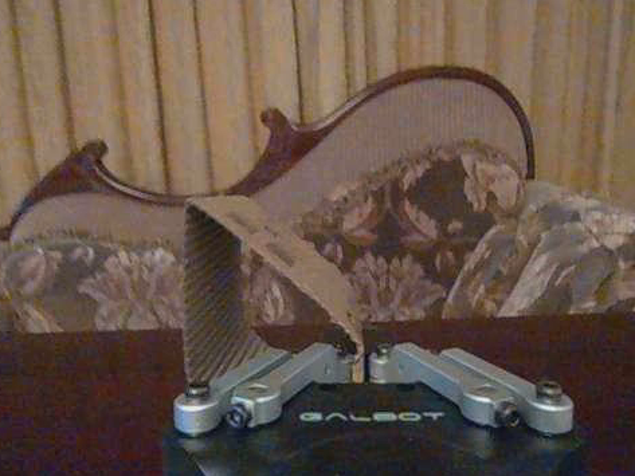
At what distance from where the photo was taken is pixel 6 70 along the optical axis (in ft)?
6.722

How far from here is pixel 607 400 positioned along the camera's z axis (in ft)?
1.192

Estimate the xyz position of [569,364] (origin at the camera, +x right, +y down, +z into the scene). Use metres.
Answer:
(0.198, 0.099, 0.410)

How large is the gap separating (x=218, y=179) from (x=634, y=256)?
162.0 cm

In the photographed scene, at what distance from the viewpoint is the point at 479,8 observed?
6.593 feet

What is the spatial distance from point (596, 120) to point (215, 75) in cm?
156.9

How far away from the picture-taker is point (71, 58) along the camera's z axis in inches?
80.28

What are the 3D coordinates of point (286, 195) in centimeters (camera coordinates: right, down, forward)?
(-9.4, -13.3, 161.5)

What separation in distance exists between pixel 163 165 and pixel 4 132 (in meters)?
0.650

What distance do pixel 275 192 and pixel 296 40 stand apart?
0.730 m

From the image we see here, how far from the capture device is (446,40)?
2.044 meters

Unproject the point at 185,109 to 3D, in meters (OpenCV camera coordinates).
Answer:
(-0.526, -0.518, 2.095)

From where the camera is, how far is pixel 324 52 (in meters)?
2.024

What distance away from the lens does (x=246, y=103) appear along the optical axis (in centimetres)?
209.5

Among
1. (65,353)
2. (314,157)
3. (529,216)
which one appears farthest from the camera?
(314,157)

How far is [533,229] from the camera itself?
122.4 cm

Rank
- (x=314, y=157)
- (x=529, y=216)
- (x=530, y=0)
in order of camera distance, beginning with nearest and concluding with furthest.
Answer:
(x=529, y=216), (x=314, y=157), (x=530, y=0)

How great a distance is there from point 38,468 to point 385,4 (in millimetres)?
2017

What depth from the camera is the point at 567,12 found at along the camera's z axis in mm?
2004

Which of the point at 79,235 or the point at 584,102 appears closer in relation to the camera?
the point at 79,235

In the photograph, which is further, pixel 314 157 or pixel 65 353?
pixel 314 157

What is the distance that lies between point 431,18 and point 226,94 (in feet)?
2.841
